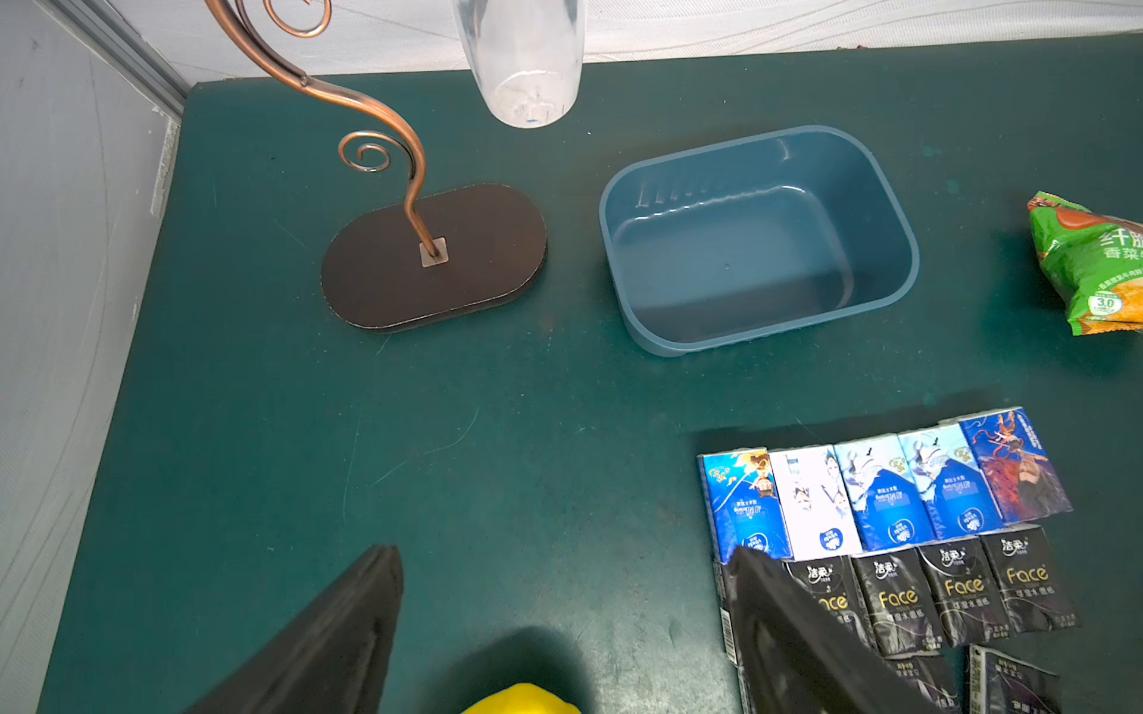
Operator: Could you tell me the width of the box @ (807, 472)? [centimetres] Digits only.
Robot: 5.0
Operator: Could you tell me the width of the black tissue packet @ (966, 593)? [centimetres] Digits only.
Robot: 4.7
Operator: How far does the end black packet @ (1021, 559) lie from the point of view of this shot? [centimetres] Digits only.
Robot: 29.4
